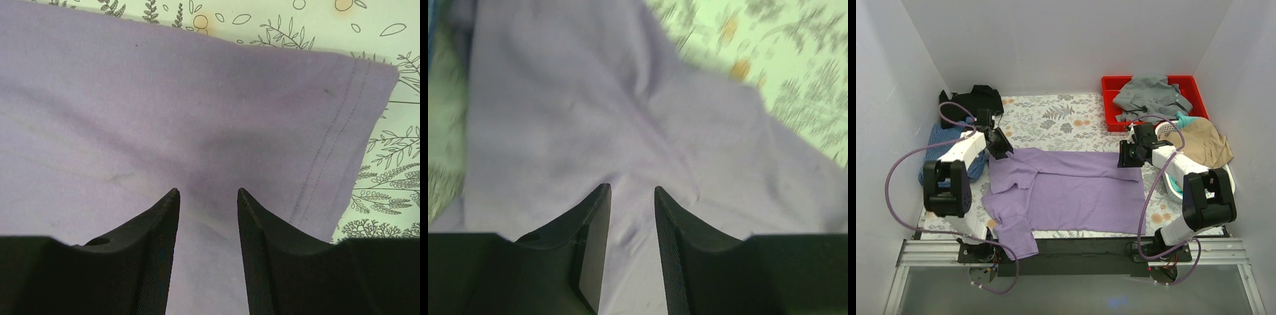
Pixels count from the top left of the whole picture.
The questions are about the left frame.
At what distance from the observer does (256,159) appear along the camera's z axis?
17.5cm

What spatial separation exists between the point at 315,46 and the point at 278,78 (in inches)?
1.02

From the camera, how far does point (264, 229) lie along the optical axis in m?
0.086

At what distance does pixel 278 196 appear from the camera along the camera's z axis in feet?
0.589

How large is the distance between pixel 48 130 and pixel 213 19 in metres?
0.154

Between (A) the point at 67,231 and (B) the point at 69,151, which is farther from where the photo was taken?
(A) the point at 67,231

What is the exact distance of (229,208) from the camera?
7.57 inches

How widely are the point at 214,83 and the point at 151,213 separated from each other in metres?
0.096

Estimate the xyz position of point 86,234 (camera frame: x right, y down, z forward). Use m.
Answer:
(-0.116, 0.069, 0.239)

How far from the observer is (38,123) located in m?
0.206

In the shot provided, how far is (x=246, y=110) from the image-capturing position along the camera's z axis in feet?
0.541

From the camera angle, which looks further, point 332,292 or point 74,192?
point 74,192

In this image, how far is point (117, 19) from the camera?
16.4 cm

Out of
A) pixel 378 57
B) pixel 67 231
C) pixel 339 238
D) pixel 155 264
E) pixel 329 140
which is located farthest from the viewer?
pixel 67 231

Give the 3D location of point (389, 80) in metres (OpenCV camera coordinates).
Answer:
(0.098, -0.044, 0.140)

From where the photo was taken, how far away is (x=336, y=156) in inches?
6.36

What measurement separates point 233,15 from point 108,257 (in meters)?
0.147

